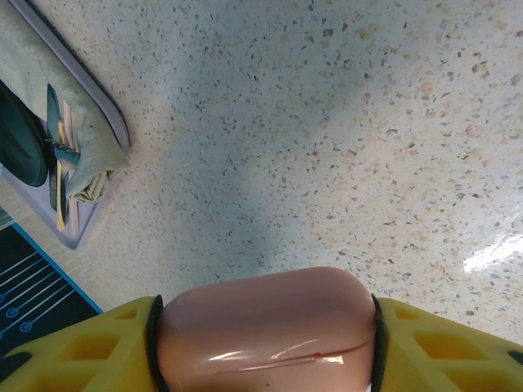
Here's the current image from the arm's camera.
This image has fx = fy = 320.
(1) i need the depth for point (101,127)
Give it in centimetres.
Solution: About 22 cm from the camera.
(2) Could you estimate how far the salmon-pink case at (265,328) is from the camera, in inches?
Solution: It's roughly 3 in from the lens.
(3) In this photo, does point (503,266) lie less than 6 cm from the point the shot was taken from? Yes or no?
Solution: no
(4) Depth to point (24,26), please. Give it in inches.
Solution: Point (24,26) sits about 9 in away.
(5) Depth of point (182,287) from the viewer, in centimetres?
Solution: Depth: 35 cm.
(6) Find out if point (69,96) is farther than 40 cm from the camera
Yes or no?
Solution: no
